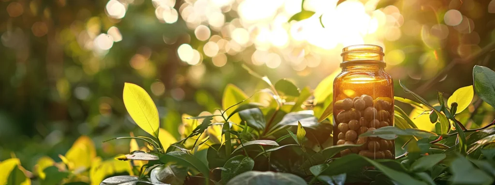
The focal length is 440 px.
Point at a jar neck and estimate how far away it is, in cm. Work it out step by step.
Pixel: (363, 67)
Edge pixels: (342, 68), (384, 67)
Size in the image = sqrt((384 - 342)^2 + (68 - 67)^2) = 42 px
Real size ≈ 4.1 cm
Depth = focal length * real size / size in the image = 440 * 4.1 / 42 = 43.0 cm
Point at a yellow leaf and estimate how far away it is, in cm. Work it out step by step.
Pixel: (141, 108)
Edge pixels: (126, 83), (157, 138)
Size in the image = sqrt((157 - 126)^2 + (138 - 83)^2) = 63 px
Real size ≈ 5.4 cm
Depth = focal length * real size / size in the image = 440 * 5.4 / 63 = 37.7 cm
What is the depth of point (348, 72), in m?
0.426
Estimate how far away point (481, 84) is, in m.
0.357
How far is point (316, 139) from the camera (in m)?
0.416
